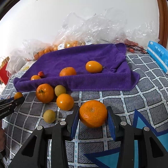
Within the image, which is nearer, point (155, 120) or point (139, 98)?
point (155, 120)

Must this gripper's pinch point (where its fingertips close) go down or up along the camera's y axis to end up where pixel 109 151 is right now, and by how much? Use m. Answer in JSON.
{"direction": "down", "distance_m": 0.047}

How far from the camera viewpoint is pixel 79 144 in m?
0.09

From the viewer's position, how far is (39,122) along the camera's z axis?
0.421ft

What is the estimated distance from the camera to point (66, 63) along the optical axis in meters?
0.28

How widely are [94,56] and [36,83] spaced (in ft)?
0.69

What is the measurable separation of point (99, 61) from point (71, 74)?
111mm

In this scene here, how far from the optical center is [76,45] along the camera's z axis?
37.8cm

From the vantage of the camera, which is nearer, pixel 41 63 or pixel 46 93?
pixel 46 93

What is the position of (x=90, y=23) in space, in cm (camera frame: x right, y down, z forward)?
(2.3, -30.7, 31.9)

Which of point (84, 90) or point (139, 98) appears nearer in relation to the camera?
point (139, 98)

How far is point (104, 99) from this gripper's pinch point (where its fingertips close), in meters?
0.03

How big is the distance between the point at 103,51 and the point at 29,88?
0.28m

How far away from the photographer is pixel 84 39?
1.152 feet

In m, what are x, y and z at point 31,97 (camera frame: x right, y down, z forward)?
(-0.150, 0.035, 0.186)

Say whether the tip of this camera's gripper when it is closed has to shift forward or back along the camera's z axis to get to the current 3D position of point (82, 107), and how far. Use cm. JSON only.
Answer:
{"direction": "back", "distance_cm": 2.5}

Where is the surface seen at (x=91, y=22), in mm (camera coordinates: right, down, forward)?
(26, -310, 314)

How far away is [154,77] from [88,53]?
24.6 centimetres

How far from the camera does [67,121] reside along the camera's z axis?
7.8 centimetres

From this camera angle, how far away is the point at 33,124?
12.6 centimetres

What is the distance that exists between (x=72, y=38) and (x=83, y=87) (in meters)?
0.34

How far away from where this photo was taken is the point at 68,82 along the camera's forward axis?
0.16 metres

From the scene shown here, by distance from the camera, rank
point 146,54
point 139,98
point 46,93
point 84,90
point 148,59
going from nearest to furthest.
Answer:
point 139,98 < point 46,93 < point 84,90 < point 148,59 < point 146,54

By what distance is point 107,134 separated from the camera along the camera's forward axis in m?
0.09

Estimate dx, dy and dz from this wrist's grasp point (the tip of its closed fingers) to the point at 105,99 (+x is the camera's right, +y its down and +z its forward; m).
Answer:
(0.023, -0.014, 0.016)

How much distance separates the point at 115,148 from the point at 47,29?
2.124 ft

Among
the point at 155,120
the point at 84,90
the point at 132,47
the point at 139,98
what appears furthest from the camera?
the point at 132,47
